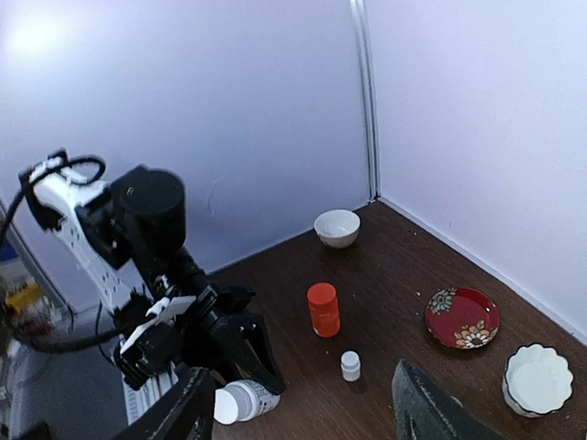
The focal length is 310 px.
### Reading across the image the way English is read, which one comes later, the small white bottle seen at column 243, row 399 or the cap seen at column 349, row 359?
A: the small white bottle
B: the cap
B

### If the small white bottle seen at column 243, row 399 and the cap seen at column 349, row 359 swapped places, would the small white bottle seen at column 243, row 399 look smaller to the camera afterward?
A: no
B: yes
B

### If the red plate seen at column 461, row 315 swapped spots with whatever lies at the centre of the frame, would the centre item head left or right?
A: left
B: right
B

